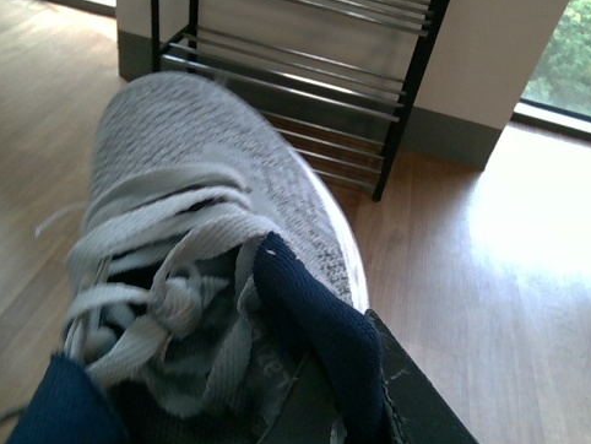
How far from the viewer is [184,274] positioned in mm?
114

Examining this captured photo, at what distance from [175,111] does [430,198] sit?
937mm

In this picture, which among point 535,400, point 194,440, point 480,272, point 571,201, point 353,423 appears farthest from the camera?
point 571,201

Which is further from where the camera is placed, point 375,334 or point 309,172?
point 309,172

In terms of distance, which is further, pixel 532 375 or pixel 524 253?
pixel 524 253

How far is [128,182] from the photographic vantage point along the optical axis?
0.141 meters

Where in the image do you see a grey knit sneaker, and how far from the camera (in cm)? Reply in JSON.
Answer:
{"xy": [202, 150], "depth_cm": 16.2}

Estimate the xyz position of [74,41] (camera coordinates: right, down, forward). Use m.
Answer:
(-0.585, -0.479, 1.299)

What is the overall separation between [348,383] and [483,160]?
46.99 inches

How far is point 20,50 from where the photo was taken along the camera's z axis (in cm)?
120.7

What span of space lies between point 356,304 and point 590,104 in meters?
1.522

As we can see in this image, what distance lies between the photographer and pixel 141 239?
0.124 meters

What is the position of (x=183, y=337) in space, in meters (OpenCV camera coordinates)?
(-0.026, 0.027, 0.114)

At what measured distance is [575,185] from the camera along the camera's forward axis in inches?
47.51

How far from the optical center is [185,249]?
0.367ft

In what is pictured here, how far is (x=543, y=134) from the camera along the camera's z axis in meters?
1.391

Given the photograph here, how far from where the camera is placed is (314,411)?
67 millimetres

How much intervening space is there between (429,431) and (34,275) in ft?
2.604
